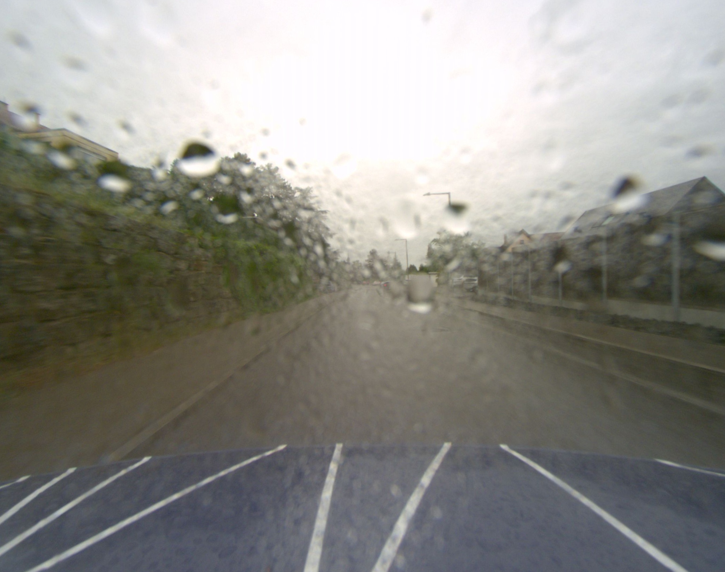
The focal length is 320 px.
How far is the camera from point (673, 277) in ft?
30.2

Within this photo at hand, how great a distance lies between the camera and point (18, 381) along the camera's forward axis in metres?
4.01

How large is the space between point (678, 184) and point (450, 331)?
115 ft

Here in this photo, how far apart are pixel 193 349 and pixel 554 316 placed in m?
11.8

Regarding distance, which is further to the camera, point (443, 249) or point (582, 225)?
point (443, 249)

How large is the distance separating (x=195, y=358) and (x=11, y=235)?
3525 mm

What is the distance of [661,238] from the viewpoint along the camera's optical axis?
9.51 metres

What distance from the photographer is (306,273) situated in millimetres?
29394

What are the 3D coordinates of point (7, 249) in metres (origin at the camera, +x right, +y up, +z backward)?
(-5.20, 0.53, -4.29)

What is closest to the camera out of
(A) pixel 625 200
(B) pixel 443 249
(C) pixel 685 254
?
(C) pixel 685 254

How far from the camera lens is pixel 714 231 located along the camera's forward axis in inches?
322

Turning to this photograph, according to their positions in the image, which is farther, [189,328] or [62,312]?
[189,328]

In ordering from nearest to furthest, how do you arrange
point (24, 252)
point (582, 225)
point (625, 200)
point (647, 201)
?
point (24, 252), point (647, 201), point (625, 200), point (582, 225)

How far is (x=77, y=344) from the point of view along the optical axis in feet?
16.4

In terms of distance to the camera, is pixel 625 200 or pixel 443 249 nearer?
pixel 625 200

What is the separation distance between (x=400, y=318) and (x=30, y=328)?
10.9 meters

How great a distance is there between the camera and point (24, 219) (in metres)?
4.75

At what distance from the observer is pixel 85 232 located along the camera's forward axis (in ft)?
19.3

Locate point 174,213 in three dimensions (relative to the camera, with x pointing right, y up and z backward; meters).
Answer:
(-7.26, 2.80, -11.71)

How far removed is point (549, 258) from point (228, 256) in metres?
13.8

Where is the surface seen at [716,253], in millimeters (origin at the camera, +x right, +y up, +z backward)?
(8186, 768, -8121)

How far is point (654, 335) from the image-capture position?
824cm

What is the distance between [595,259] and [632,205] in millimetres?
31439
